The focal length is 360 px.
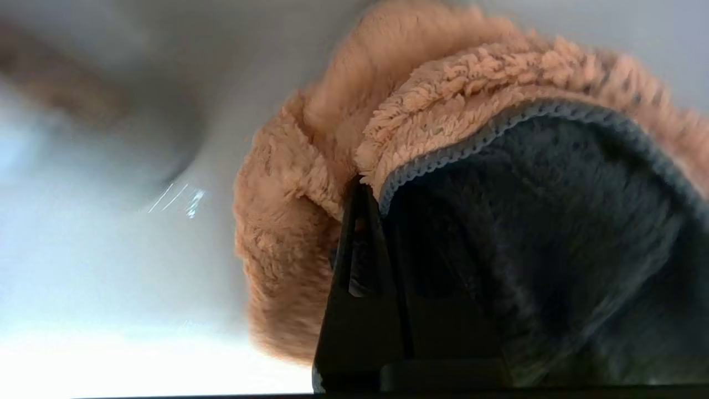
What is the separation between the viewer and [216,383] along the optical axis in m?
0.225

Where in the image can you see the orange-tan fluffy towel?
(420, 110)

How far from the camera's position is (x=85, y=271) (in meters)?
0.208

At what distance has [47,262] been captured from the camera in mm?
206
